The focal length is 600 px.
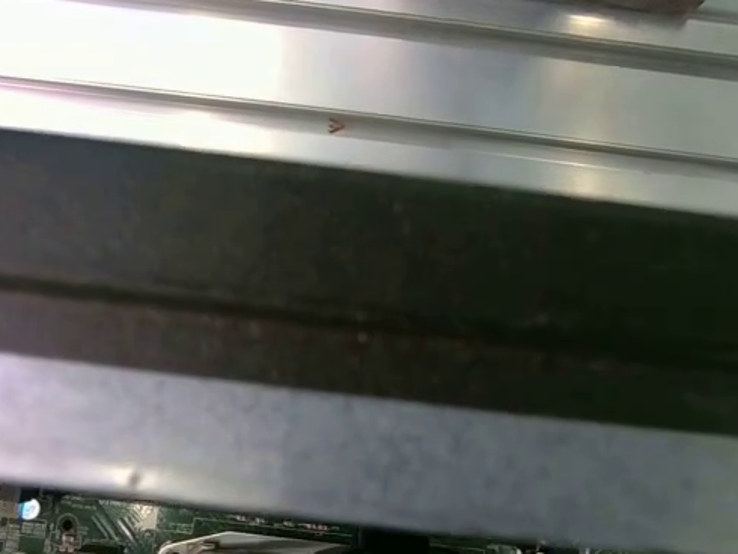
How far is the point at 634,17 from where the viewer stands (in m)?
0.226

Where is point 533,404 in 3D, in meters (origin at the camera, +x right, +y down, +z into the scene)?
(0.009, 0.007, 0.033)

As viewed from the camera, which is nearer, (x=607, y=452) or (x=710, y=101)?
(x=607, y=452)

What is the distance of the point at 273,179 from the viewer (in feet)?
0.110

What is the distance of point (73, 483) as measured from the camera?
30 millimetres

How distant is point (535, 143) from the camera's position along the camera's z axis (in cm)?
22.0

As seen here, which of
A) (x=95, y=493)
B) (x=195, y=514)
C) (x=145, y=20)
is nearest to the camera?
(x=95, y=493)

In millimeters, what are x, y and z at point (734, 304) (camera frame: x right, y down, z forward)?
(23, 2, 38)

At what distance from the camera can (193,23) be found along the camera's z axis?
21.7 cm

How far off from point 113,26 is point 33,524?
6.70 inches

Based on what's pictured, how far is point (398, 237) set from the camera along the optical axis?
36 mm

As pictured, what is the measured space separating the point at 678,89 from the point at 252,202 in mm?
235

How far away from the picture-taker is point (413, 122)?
0.218m

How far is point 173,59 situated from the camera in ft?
0.706

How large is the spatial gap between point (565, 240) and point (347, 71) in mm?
195

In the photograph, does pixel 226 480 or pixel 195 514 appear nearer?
pixel 226 480

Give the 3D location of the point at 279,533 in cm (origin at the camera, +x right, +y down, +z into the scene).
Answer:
(-2.6, 7.5, 17.1)

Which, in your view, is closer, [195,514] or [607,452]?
[607,452]

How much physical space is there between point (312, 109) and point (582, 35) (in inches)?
4.09

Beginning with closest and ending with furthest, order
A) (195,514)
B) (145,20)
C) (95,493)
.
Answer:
(95,493), (195,514), (145,20)

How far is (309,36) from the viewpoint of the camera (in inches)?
8.63

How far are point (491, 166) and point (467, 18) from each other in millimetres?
56
